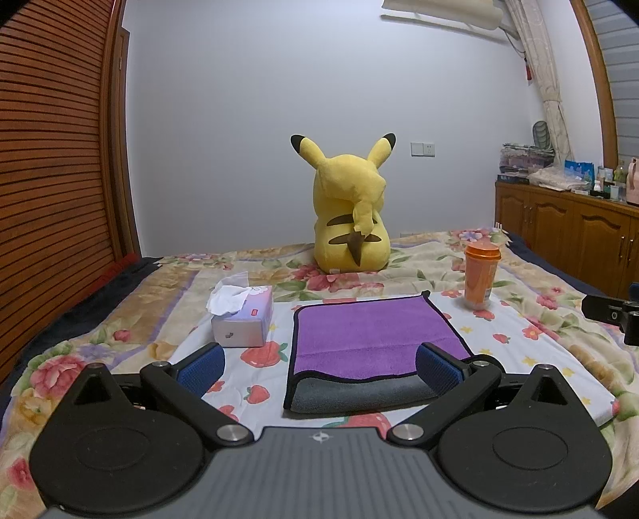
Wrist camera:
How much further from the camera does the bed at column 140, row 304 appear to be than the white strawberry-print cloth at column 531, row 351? roughly 24.4 centimeters
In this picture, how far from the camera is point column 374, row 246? roughly 85.8 centimeters
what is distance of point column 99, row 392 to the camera roughly 7.3 centimeters
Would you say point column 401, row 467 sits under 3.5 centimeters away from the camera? no
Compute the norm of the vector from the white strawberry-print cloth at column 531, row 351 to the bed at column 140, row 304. roughly 86.0 centimeters
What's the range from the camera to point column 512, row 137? roughly 170.6 centimeters
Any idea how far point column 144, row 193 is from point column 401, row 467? roughly 213.1 centimeters
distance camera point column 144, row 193 roughly 169.2 centimeters
